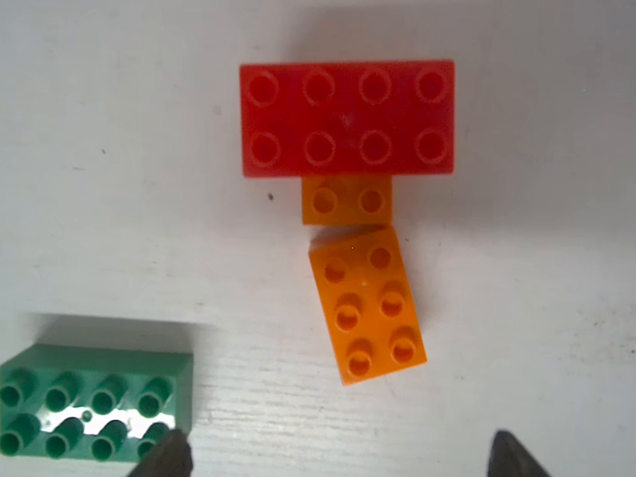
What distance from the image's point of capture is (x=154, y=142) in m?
0.169

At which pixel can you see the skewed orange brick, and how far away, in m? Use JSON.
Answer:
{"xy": [367, 304], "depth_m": 0.156}

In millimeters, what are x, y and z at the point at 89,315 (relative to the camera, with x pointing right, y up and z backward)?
(-92, -28, -180)

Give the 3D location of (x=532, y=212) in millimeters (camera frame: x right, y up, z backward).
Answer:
(86, 10, -172)

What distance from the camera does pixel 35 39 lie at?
16.4 centimetres

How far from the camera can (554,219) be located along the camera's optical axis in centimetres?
17.2

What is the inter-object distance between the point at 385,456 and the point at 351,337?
0.062 metres

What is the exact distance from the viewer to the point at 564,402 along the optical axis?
0.600 ft

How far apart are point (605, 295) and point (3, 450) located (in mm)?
236

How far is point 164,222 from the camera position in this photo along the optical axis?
0.570 feet

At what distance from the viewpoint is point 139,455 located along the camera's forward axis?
16.4 cm

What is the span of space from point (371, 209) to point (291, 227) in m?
0.037

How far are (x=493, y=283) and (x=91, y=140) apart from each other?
0.168 meters

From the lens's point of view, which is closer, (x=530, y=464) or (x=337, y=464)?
(x=530, y=464)

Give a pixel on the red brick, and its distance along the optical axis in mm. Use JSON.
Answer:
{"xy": [349, 119], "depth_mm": 129}

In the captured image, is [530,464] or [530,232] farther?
[530,232]

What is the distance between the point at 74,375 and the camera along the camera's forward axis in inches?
6.48

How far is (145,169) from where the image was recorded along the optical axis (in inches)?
6.72

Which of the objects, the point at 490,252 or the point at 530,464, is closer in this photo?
the point at 530,464
